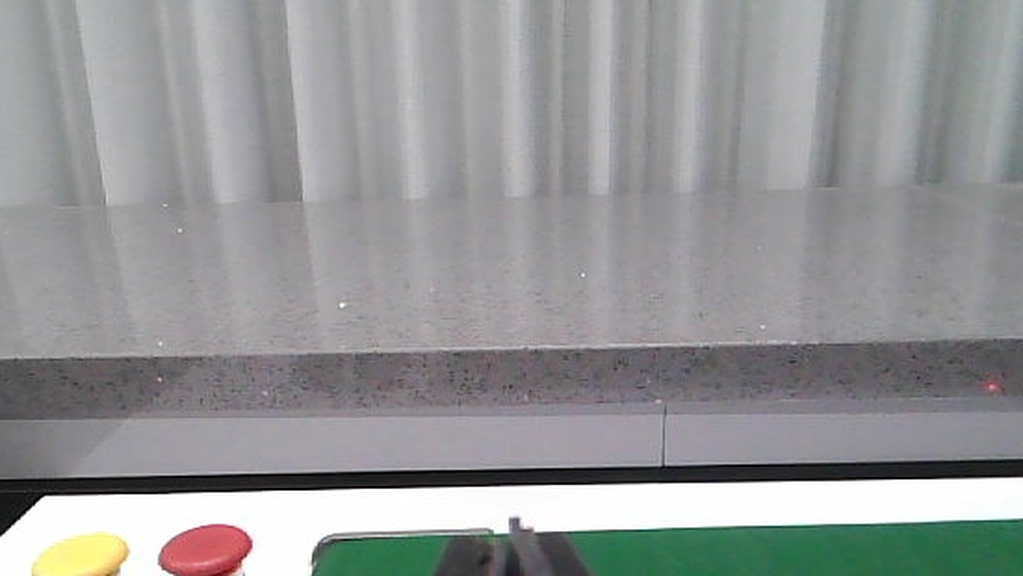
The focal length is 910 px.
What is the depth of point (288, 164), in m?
1.112
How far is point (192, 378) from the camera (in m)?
0.583
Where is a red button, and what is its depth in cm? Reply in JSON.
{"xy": [205, 550], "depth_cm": 39.0}
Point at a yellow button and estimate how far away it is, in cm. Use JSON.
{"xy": [80, 562], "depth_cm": 38.5}
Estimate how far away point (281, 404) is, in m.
0.588
